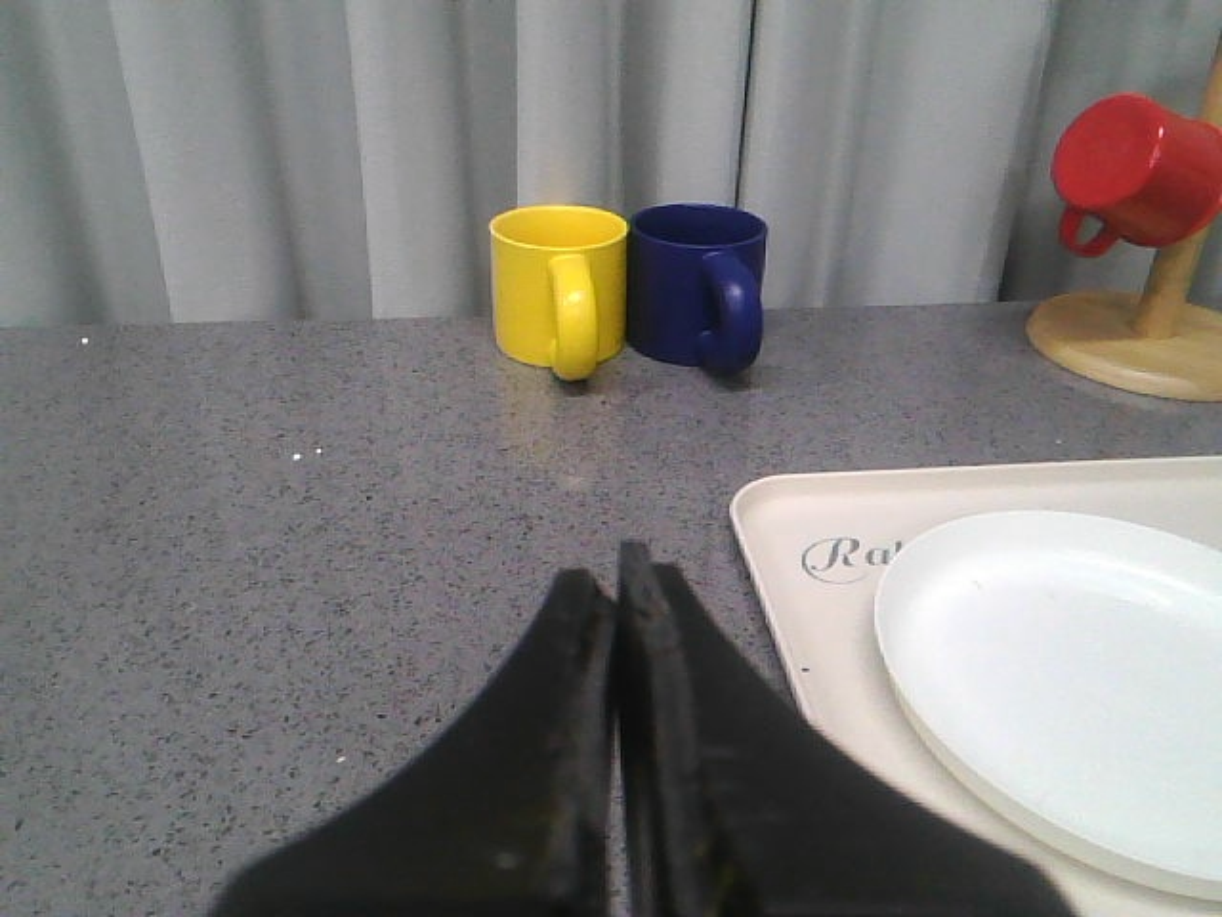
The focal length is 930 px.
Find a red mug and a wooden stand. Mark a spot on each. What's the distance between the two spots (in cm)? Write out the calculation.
Red mug: pixel (1135, 163), depth ≈ 50.7 cm
Wooden stand: pixel (1152, 342), depth ≈ 61.2 cm
Gap in the image plane ≈ 11.2 cm
Depth gap = 61.2 - 50.7 = 10.5 cm
Distance = √(gap in the image plane² + depth gap²) = √(11.2² + 10.5²) = 15.4 cm
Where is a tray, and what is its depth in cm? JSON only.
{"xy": [821, 535], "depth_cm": 44.2}
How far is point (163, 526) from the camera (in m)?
0.446
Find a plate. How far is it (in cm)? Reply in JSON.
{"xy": [1051, 640], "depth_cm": 38.0}
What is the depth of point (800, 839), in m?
0.061
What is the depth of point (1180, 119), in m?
0.507
